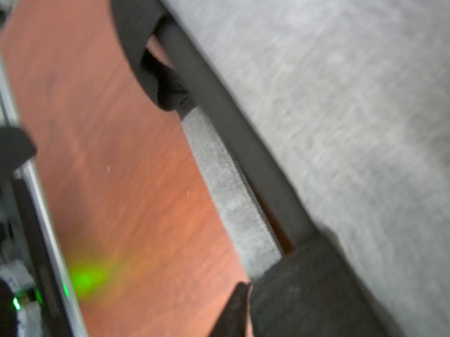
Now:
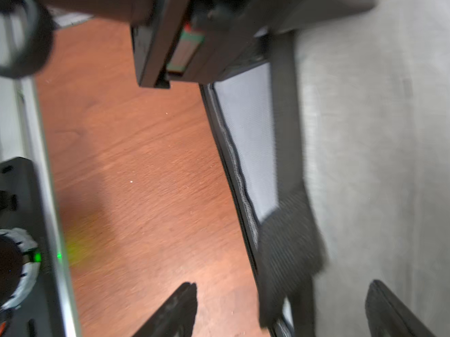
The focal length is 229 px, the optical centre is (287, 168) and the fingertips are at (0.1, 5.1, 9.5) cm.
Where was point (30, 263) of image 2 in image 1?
[23, 307]
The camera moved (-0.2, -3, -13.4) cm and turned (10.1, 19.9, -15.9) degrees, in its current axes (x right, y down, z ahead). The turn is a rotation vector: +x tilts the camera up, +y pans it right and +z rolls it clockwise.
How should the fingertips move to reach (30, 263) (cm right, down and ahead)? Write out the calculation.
Same point in image 1: (23, 307)
Lens distortion: small
With the camera's turn undone = (23, 307) rotated by (-10.1, -19.9, 15.9) degrees = (-523, 354)
Shift in x = -523 - 30 = -553 px
Pixels from centre = -523 - 287 = -810 px
Depth = (focal length * move right - pixels from centre * move ahead) / shift = (229 * (-0.2) - (-810) * (-13.4)) / (-553) = (-45.8 - 10854) / (-553) = -10899.8 / (-553) = 19.7 cm
Right of the camera: about -22.2 cm
Down from the camera: about 7.7 cm
Offset = (right, down, depth) - fingertips = (-22.2, 7.7, 19.7) - (0.1, 5.1, 9.5) = (-22.3, 2.6, 10.2) cm
Is that point where the fingertips would close? no
